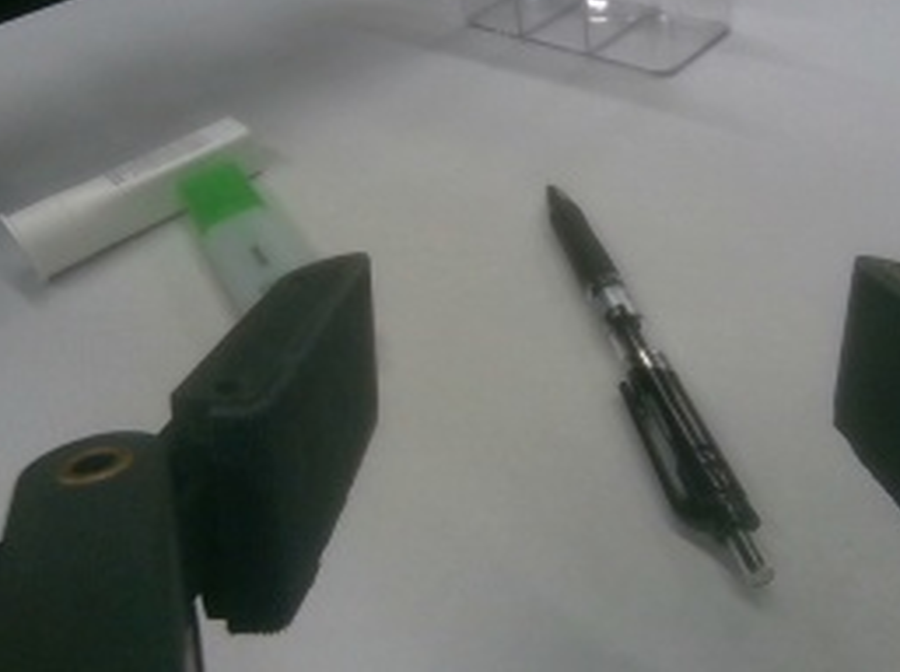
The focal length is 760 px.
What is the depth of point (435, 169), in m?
0.29
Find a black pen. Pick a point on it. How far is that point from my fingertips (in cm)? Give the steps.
Where the fingertips would meet: pixel (598, 296), depth: about 11.2 cm
Black pen: pixel (653, 372), depth: about 19.5 cm
Forward = object depth - fingertip depth = 19.5 - 11.2 = 8.3 cm
Right of the fingertips: about 2.1 cm
Down from the fingertips: about 2.4 cm
Straight-line distance = sqrt(forward^2 + right^2 + down^2) = sqrt(8.3^2 + 2.1^2 + 2.4^2) = 8.9 cm
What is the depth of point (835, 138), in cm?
28.2
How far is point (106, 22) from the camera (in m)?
0.45
